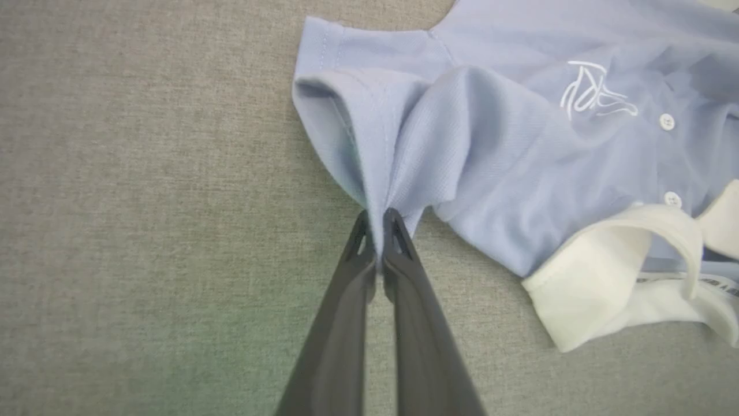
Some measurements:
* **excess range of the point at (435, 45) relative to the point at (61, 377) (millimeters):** 59
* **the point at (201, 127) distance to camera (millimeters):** 120
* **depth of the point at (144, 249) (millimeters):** 106
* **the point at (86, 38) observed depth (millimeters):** 117
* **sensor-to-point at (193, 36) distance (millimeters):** 128
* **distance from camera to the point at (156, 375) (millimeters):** 99
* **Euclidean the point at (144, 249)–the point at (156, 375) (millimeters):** 46
